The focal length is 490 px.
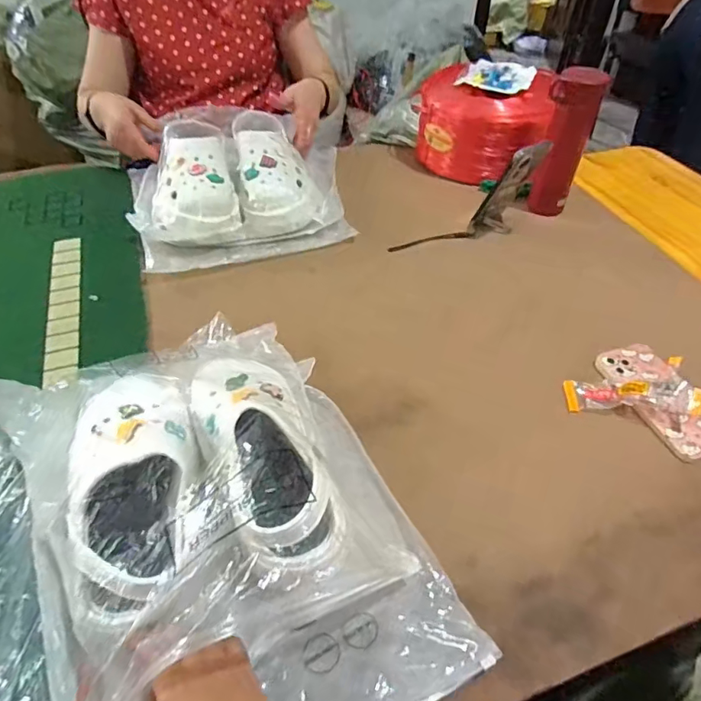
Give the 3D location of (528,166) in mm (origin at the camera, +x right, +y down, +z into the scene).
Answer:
(259, -267, 720)

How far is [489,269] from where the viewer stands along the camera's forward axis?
74.3 cm

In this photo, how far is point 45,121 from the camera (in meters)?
1.624

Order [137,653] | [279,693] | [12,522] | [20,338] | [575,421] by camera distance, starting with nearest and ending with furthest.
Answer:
[137,653] → [279,693] → [12,522] → [575,421] → [20,338]

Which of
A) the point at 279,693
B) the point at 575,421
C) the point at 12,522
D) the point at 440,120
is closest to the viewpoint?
the point at 279,693

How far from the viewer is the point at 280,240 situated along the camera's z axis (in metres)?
0.786

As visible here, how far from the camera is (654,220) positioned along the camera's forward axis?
888 mm

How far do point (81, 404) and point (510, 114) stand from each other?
816mm

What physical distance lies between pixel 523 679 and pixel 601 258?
1.877ft

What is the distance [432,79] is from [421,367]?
588mm

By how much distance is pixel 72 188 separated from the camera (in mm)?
854

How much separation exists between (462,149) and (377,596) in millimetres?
790

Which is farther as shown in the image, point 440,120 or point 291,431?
point 440,120

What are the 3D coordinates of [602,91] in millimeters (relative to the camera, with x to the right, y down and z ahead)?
(352, -360, 691)

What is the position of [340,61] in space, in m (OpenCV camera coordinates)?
(-0.040, -1.222, 2.156)

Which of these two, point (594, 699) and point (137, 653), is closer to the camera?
point (137, 653)

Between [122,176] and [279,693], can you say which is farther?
[122,176]

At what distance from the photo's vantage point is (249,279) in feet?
2.379

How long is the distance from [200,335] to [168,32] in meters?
0.697

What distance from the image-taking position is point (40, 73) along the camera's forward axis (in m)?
1.478

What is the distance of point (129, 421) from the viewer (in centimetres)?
45.4

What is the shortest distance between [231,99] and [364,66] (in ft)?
4.605

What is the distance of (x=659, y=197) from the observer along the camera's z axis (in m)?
0.917
